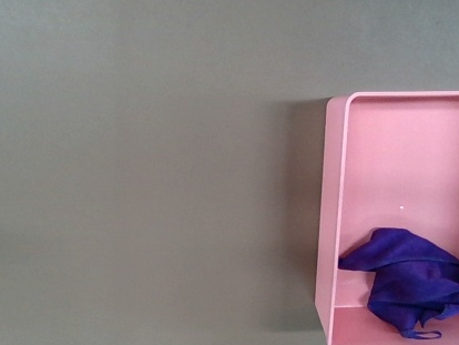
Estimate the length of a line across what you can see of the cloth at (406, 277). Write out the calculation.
Actual size ~ 14.1 cm
Edge pixels: (370, 241), (447, 318)
Size in the image = sqrt((447 - 370)**2 + (318 - 241)**2) = 109 px
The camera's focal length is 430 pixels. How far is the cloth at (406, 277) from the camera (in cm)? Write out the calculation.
Distance from the camera = focal length * actual size / size in the image = 430 * 14.1 / 109 = 55.6 cm
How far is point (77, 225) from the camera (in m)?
0.585
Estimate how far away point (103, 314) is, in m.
0.629
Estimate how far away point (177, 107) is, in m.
0.541
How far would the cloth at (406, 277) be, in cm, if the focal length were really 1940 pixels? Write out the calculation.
Distance from the camera = focal length * actual size / size in the image = 1940 * 14.1 / 109 = 251.0 cm
